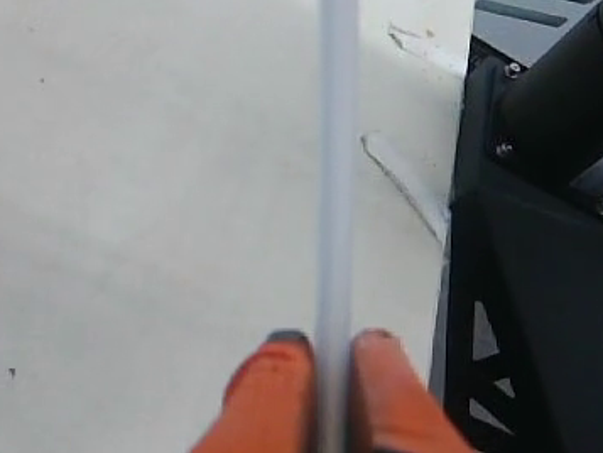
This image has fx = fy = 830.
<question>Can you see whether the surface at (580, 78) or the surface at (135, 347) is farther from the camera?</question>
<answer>the surface at (580, 78)</answer>
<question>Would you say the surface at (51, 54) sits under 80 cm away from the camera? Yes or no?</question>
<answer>yes</answer>
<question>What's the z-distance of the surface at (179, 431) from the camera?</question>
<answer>31.5 cm</answer>
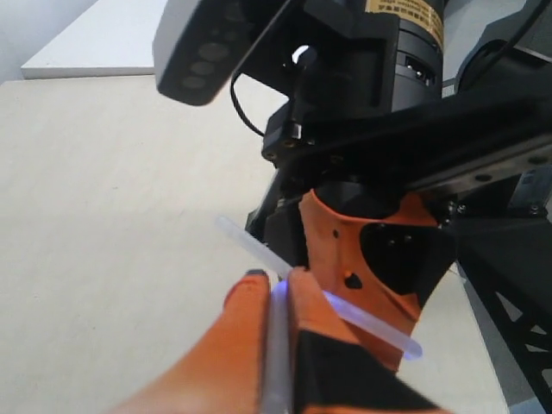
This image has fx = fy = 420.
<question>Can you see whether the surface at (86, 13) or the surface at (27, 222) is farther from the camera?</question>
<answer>the surface at (86, 13)</answer>
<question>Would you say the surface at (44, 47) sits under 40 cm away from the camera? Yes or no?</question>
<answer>no</answer>
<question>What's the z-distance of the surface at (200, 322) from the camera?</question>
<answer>36.1 cm</answer>
